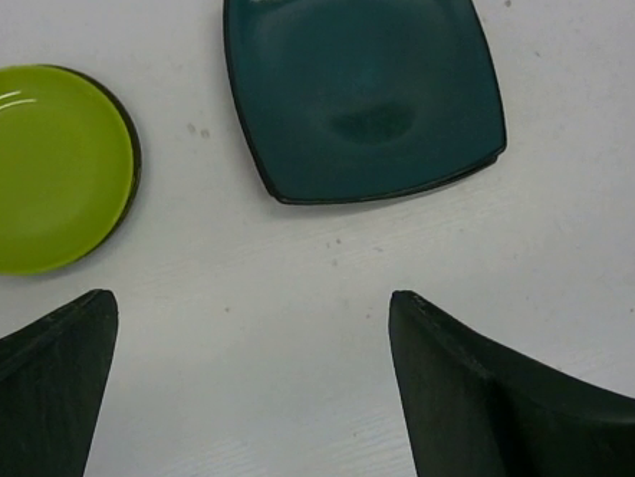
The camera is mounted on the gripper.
how far away is the spot at pixel (114, 404) from the lime-green plate seen at (22, 168)
[centimeters] Number only.
=> 18.0
how far away is the spot at pixel (480, 55) from the spot at pixel (378, 415)
[centimeters] Number only.
=> 26.9
how far away is the spot at pixel (39, 115) from the spot at pixel (536, 197)
[centimeters] Number only.
=> 37.3
